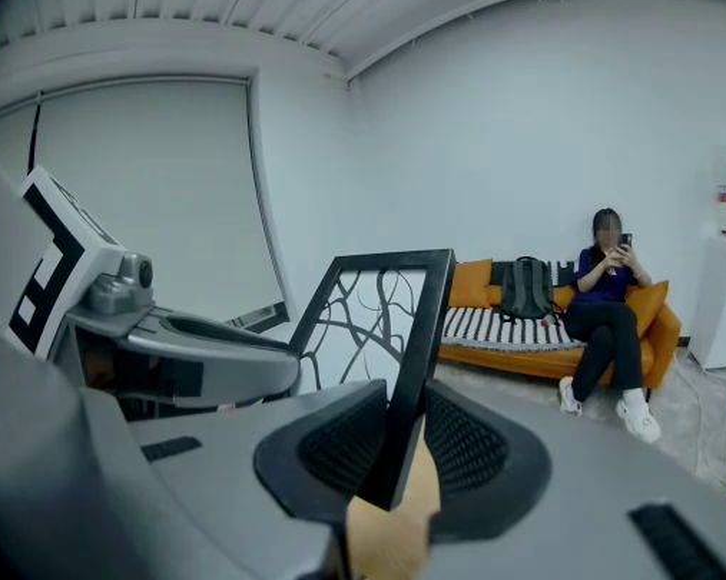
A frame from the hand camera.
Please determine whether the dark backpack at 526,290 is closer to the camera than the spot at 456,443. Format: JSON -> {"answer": false}
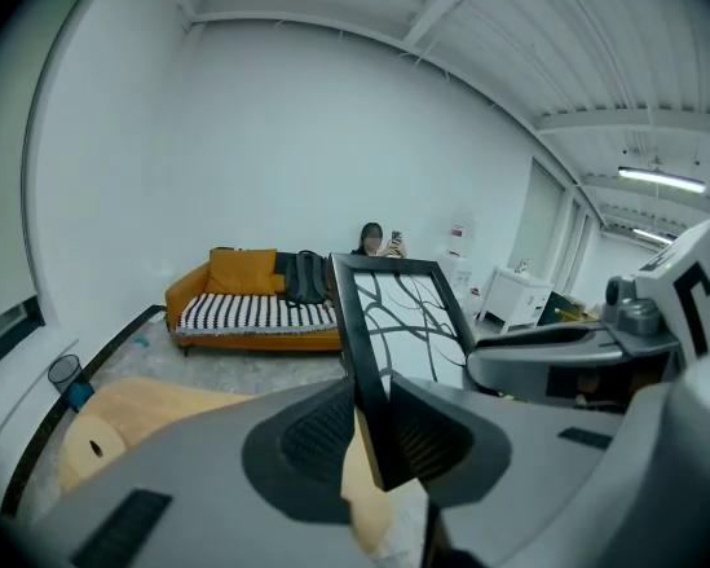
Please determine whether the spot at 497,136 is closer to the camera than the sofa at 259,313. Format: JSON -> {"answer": false}
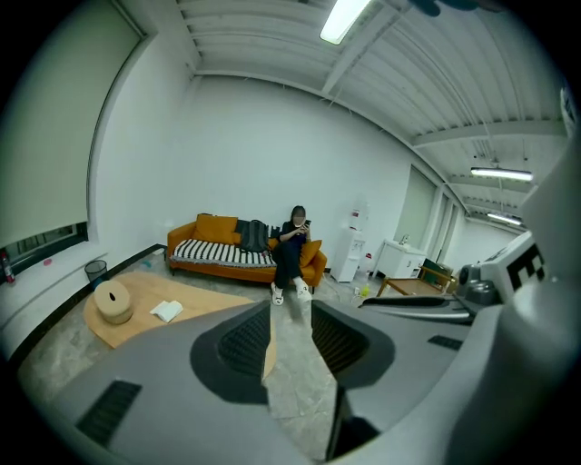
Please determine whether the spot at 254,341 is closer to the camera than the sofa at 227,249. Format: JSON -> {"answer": true}
